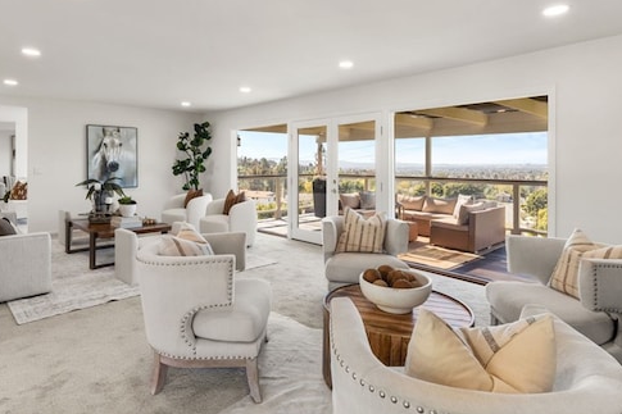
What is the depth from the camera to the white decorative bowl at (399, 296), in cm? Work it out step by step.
Edges: (360, 288), (432, 288)
Real size parallel to the image plane ≈ 37.4 cm
Size in the image = 432 - 360 = 72 px
Focal length ≈ 380 px
Depth = focal length · real size / size in the image = 380 · 37.4 / 72 = 197.4 cm
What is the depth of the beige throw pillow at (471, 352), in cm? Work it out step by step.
Edges: (407, 350), (556, 354)
Real size parallel to the image plane ≈ 36.7 cm
Size in the image = √((556 - 407)² + (354 - 350)²) = 149 px
Depth = focal length · real size / size in the image = 380 · 36.7 / 149 = 93.6 cm
